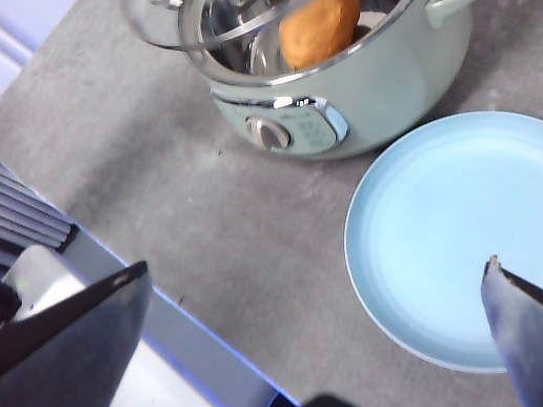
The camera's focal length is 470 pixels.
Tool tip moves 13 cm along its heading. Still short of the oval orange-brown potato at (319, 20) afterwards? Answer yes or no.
Yes

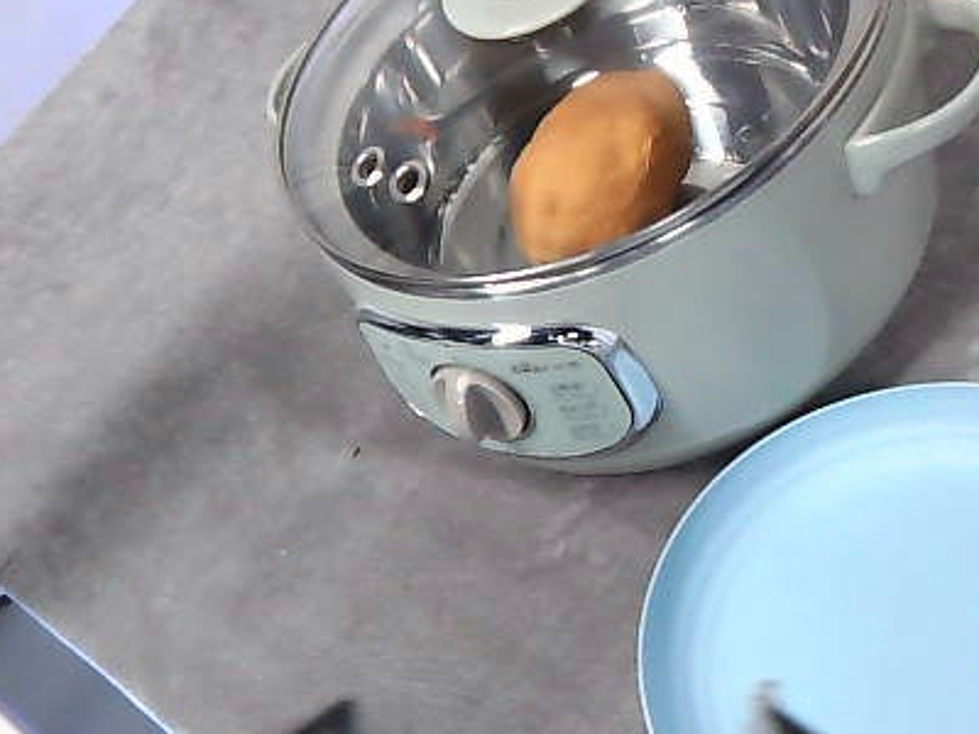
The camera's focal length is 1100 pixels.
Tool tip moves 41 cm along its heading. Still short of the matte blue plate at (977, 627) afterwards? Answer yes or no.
No

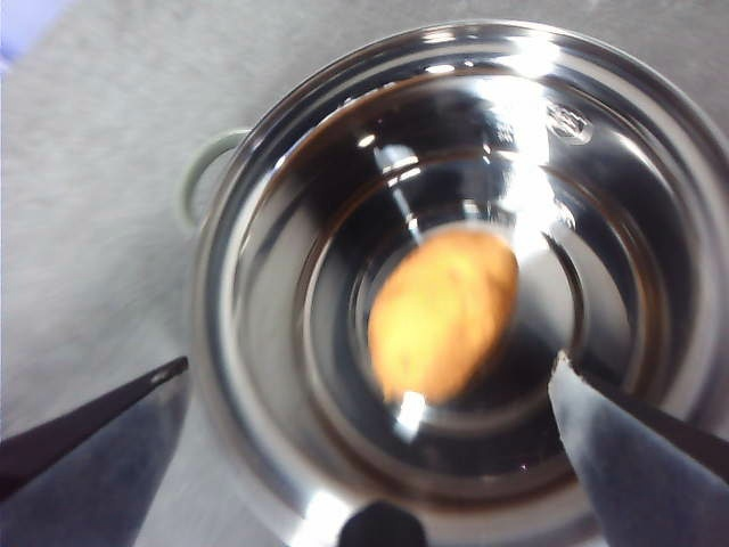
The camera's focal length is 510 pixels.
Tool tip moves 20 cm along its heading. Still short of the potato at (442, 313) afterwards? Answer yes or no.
No

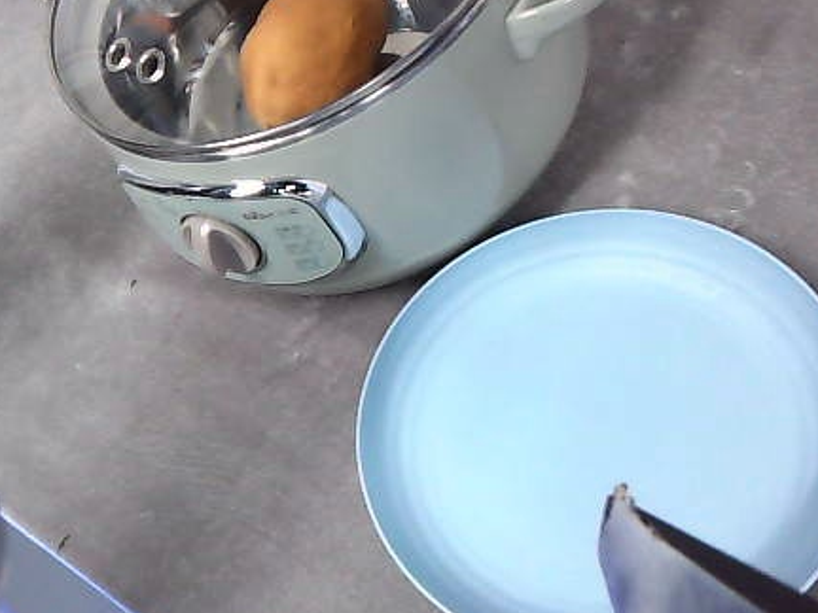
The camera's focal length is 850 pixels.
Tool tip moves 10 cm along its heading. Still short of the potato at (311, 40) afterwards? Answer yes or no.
Yes

